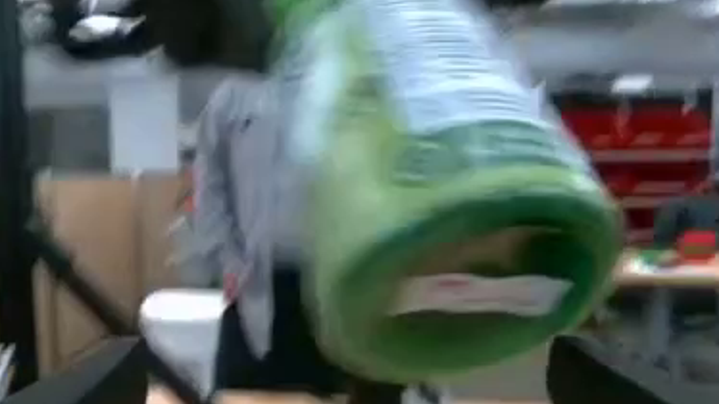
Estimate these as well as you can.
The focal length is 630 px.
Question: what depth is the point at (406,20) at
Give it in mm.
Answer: ~111 mm.

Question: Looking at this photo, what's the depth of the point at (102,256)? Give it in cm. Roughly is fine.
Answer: ~344 cm.

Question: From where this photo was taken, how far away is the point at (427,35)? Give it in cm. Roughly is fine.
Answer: ~11 cm.

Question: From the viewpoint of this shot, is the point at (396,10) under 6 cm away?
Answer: Nope.

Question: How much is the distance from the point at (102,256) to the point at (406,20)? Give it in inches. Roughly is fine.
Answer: ~144 in.

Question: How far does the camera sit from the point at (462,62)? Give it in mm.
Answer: ~100 mm.

